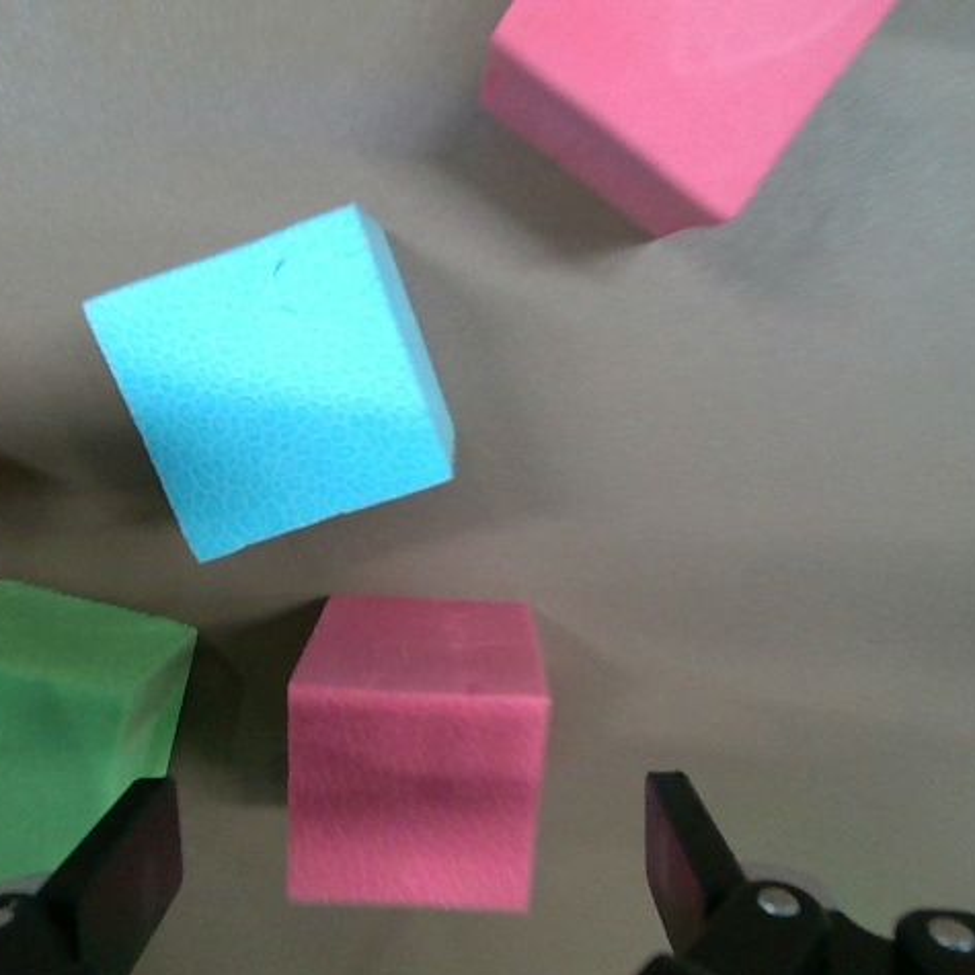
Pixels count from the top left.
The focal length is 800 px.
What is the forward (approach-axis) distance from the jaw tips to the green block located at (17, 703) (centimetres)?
2.1 centimetres.
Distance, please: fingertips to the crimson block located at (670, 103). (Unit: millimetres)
145 millimetres.
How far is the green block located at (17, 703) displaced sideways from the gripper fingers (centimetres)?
Left 9.3 centimetres.
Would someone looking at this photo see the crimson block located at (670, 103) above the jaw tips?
Yes.
